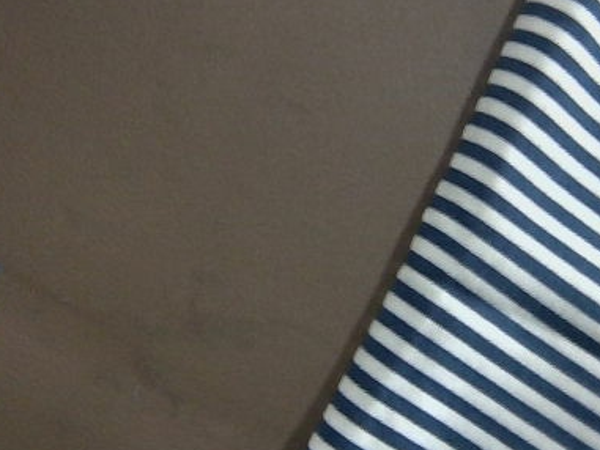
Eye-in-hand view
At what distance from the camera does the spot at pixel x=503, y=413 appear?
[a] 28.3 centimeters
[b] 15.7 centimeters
b
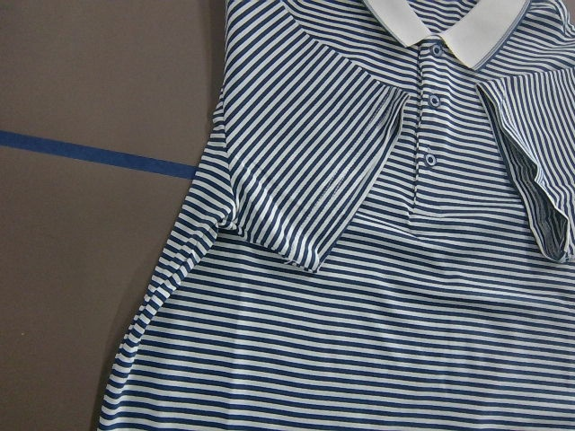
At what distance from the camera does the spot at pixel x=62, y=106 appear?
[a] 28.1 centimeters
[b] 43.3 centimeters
a
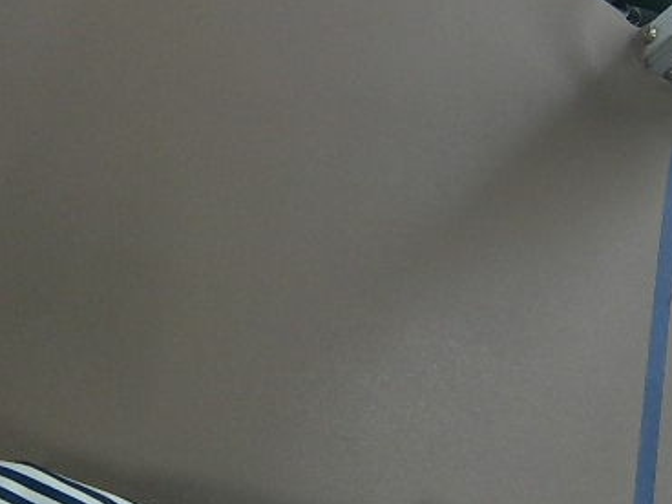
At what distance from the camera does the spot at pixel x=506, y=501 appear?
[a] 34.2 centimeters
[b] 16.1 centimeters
a
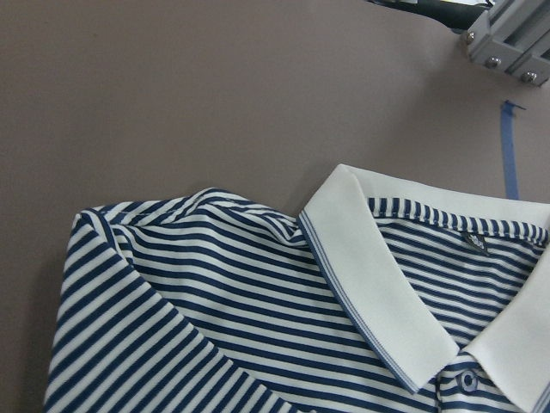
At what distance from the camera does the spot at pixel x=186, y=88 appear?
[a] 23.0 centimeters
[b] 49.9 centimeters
a
